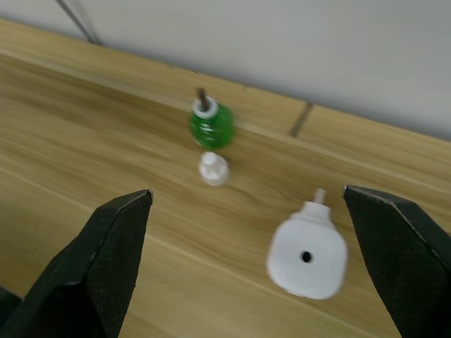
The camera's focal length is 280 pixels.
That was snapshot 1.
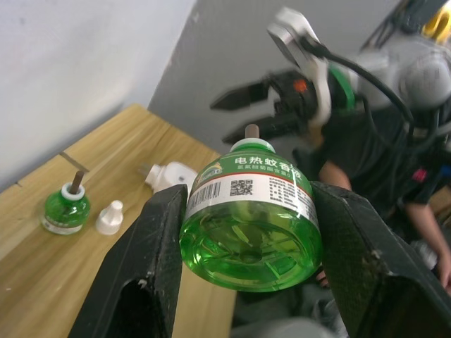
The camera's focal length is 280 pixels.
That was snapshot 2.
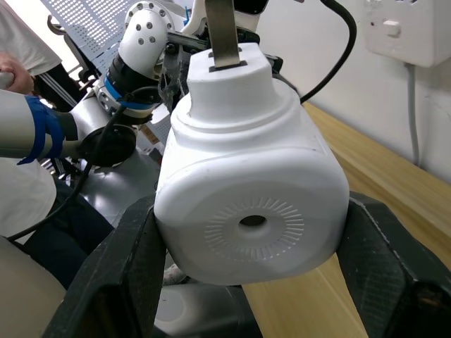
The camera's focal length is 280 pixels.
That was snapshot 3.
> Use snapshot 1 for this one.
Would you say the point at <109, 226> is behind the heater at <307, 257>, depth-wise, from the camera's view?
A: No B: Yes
A: No
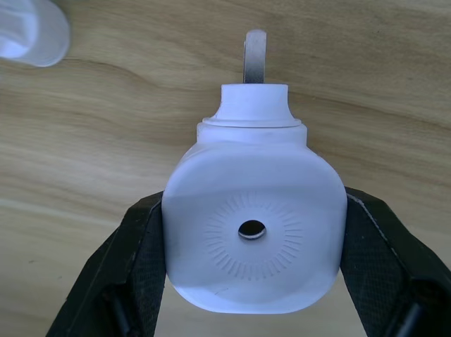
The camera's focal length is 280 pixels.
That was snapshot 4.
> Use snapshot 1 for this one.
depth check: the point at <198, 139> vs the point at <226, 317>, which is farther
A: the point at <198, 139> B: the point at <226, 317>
A: the point at <198, 139>
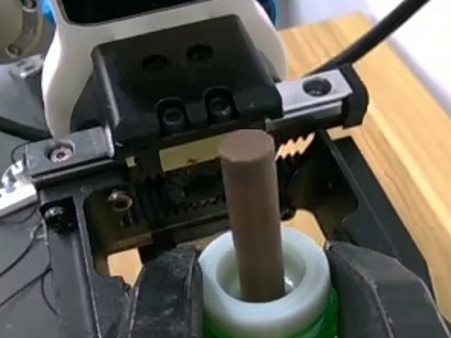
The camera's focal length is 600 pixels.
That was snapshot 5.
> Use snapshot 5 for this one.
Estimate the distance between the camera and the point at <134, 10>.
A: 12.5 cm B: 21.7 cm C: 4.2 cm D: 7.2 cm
A: 12.5 cm
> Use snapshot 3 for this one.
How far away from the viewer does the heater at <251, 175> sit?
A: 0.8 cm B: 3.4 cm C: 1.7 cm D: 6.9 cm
D: 6.9 cm
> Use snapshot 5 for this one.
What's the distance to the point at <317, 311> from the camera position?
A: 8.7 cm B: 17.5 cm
A: 8.7 cm
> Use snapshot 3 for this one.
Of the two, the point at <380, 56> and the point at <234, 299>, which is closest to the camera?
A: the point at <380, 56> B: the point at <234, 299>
A: the point at <380, 56>
